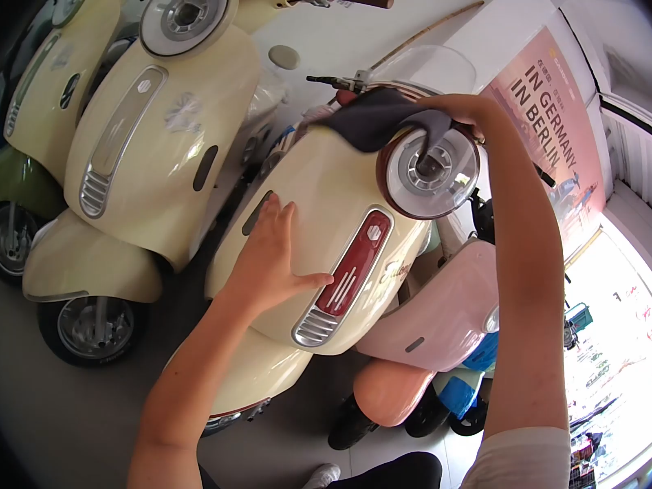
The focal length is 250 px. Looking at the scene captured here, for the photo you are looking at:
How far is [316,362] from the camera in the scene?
3.182 feet

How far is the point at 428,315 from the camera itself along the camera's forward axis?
27.80 inches

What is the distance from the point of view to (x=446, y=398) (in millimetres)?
893

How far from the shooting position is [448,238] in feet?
4.324

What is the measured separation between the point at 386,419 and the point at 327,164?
0.765 m

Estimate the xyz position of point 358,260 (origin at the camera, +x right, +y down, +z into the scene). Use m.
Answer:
(0.054, 0.026, 0.415)

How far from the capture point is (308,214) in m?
0.470

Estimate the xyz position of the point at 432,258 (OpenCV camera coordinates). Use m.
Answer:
(0.598, 0.079, 1.326)

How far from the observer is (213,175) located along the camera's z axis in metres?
0.441

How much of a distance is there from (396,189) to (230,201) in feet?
2.712

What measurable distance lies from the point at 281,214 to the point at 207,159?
0.633 feet

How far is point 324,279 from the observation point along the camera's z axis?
14.19 inches

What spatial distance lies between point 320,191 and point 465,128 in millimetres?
283

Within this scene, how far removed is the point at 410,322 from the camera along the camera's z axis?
72.8 centimetres

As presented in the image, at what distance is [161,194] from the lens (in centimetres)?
38.6

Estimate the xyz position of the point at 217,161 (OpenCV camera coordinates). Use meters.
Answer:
(-0.209, -0.159, 0.431)
